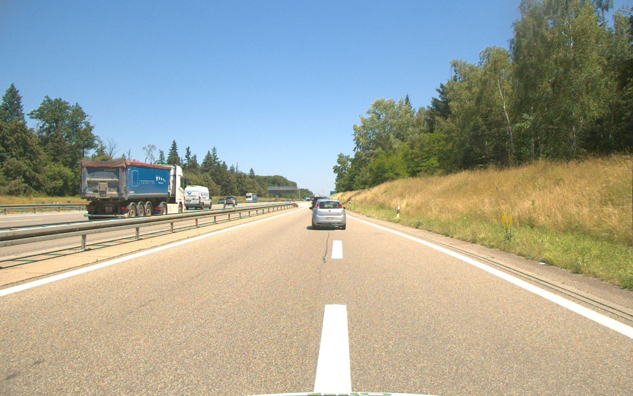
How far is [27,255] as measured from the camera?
1371cm

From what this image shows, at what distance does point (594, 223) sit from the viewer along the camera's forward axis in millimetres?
15143

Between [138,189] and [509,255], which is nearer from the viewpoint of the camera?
[509,255]

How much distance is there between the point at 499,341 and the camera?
585 cm

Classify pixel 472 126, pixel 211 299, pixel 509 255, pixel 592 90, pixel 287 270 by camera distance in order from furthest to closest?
1. pixel 472 126
2. pixel 592 90
3. pixel 509 255
4. pixel 287 270
5. pixel 211 299

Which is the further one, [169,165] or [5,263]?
[169,165]

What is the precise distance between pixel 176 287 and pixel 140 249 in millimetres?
6999

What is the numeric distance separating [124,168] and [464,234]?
61.1ft

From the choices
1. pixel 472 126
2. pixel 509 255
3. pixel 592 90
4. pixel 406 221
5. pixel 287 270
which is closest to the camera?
pixel 287 270

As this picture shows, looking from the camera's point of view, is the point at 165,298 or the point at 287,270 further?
the point at 287,270

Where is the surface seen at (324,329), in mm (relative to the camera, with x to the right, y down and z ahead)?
(33, 1517, 6306)

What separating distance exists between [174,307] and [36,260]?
7056mm

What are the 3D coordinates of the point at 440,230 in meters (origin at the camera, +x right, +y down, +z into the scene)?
(5.20, 1.50, 23.25)

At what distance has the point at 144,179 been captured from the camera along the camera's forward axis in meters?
32.2

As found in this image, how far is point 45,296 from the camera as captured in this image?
8.07 meters

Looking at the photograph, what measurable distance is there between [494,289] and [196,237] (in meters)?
13.3

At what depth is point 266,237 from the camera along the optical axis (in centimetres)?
2104

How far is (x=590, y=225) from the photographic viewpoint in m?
15.1

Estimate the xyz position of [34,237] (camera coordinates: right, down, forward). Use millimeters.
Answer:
(-6433, 910, 11910)

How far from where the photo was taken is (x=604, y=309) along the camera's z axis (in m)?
7.62

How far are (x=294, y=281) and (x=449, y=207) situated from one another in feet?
72.9

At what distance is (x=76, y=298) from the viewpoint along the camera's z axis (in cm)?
814

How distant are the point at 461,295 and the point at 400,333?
2775 millimetres
